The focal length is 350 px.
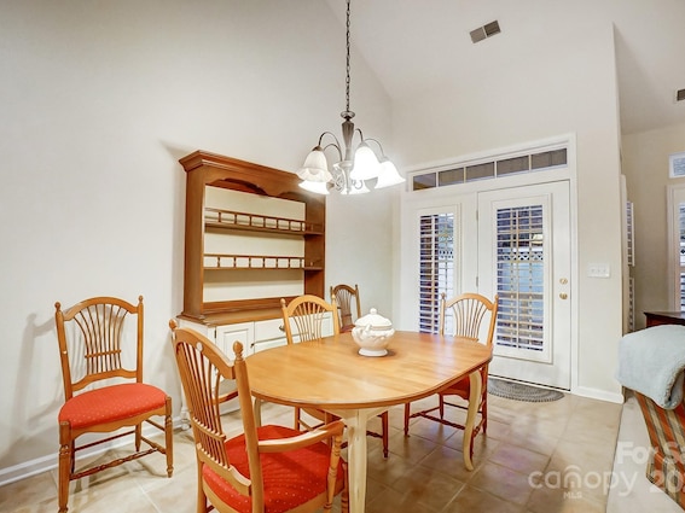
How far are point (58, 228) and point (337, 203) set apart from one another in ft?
8.10

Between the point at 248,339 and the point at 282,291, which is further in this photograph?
the point at 282,291

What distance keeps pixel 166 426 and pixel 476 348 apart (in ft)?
5.92

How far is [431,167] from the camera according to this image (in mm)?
4286

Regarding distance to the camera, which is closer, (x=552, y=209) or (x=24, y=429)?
(x=24, y=429)

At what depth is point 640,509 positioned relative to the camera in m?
1.64

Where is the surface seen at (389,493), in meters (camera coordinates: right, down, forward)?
(0.25, 1.22, 1.81)

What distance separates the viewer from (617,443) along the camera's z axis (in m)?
2.28

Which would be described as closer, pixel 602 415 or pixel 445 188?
pixel 602 415

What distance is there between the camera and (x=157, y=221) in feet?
8.55

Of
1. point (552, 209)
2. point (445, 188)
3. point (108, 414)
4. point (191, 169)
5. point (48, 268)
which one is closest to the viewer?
point (108, 414)

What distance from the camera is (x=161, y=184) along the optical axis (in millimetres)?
2621

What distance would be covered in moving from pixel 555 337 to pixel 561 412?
0.78 m

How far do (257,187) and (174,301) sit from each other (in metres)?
1.12

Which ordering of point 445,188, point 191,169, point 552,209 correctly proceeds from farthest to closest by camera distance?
point 445,188 > point 552,209 > point 191,169

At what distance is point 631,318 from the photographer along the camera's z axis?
412cm

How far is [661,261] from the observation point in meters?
4.18

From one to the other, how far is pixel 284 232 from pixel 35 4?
2.14 meters

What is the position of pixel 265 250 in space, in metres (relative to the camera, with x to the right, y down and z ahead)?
(-0.71, -0.06, 3.29)

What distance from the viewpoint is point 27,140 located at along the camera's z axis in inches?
82.7

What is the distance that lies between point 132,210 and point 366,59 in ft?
11.1

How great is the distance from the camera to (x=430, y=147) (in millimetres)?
4302

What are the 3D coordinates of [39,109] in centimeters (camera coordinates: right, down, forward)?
(-178, -87, 214)
